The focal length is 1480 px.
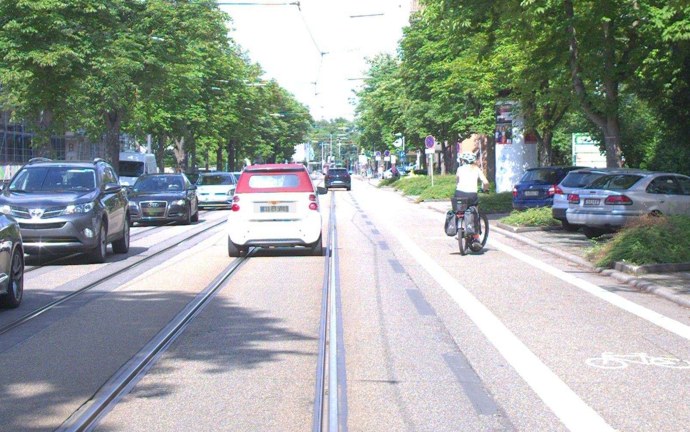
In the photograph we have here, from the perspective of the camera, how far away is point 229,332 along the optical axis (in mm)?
13676

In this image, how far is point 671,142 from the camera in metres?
50.9

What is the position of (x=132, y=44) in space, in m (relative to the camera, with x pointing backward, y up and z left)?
(-59.31, 6.79, 8.52)

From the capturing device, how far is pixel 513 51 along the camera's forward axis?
159 ft

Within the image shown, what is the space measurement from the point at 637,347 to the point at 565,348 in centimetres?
62

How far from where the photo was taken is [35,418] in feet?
29.5

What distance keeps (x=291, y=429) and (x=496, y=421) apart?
1.24 m

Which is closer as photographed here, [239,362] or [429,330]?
[239,362]

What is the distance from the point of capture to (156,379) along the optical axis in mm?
10653

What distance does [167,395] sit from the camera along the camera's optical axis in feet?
32.7

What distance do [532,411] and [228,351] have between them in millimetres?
3576

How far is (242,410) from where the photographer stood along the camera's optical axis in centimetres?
929

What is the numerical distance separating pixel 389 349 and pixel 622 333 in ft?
8.39

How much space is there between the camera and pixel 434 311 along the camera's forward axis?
15635 millimetres

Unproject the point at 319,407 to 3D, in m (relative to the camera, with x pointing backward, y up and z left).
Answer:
(-9.50, -1.21, 0.16)

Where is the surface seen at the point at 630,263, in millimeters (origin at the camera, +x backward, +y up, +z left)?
(-21302, -672, -4076)

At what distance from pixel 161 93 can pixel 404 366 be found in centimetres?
5727

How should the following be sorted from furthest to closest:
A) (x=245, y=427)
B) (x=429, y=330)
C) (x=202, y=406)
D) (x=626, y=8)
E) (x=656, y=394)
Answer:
(x=626, y=8) > (x=429, y=330) > (x=656, y=394) > (x=202, y=406) > (x=245, y=427)

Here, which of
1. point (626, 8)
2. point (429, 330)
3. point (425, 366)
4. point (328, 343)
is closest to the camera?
point (425, 366)

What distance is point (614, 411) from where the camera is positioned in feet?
30.9

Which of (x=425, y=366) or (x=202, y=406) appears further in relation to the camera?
(x=425, y=366)

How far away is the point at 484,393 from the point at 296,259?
1369 centimetres

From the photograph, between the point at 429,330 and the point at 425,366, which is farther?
the point at 429,330
